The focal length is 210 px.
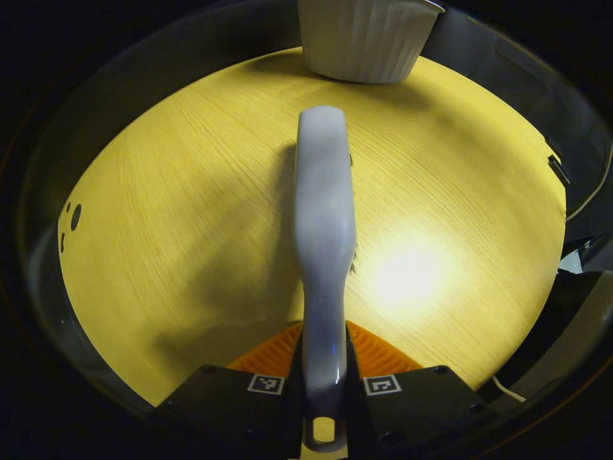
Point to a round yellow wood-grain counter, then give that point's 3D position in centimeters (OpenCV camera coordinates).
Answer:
(185, 210), at (-12.0, -2.2, 17.6)

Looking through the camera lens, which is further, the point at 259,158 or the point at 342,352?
the point at 259,158

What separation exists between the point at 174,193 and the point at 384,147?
22.6cm

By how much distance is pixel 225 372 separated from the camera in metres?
0.064

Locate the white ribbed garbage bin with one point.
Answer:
[364,38]

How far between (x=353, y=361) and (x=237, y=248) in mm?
130

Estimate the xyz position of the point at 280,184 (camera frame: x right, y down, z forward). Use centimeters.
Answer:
(-2.4, -4.6, 17.9)

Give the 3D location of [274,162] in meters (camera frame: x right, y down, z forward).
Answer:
(-0.032, -0.074, 0.187)

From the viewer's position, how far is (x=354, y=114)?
20.5 cm

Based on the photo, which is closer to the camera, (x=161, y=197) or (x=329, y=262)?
(x=329, y=262)

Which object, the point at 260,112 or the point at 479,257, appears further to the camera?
the point at 260,112

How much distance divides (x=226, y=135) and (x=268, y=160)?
0.073 metres

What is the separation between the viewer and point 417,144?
188 mm

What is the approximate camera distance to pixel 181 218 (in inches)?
6.85

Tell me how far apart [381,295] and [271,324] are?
3.63 inches

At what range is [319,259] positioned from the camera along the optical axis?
0.099 meters

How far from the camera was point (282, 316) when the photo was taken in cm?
14.7

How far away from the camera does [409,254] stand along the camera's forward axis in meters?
0.155

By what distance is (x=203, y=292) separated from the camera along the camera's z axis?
154 mm

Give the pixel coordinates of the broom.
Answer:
(323, 210)
